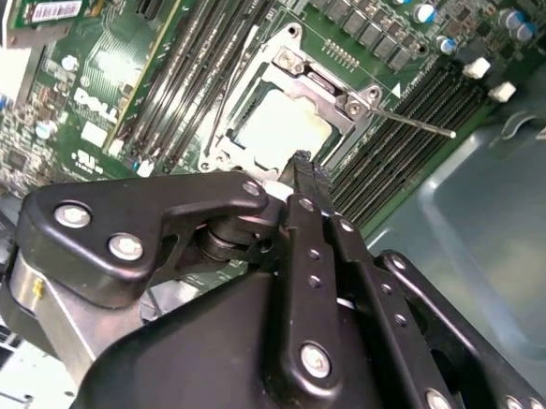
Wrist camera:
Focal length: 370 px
<question>Which has the larger distance to the camera, pixel column 145, row 404 or pixel column 286, row 52? Return JSON.</question>
<answer>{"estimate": "pixel column 286, row 52"}</answer>
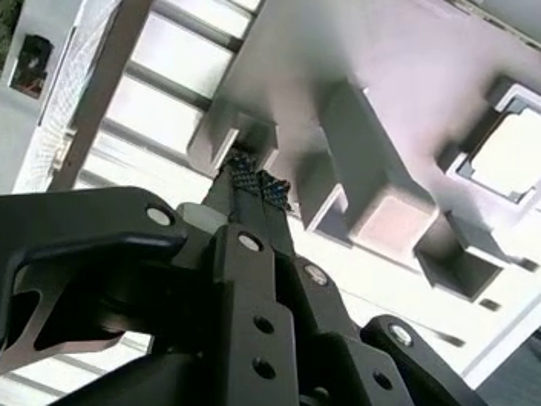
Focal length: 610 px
<question>Which has the larger distance to the camera, pixel column 485, row 369 or pixel column 278, row 121? Return JSON.</question>
<answer>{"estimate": "pixel column 485, row 369"}</answer>
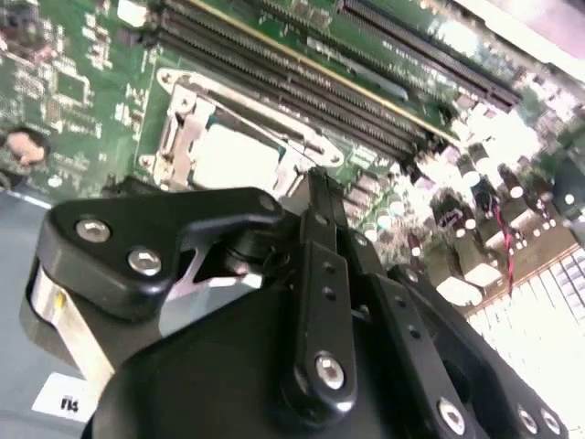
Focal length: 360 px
<question>Which has the larger distance to the camera, pixel column 161, row 231 or pixel column 294, row 367? Return JSON.</question>
<answer>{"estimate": "pixel column 161, row 231"}</answer>
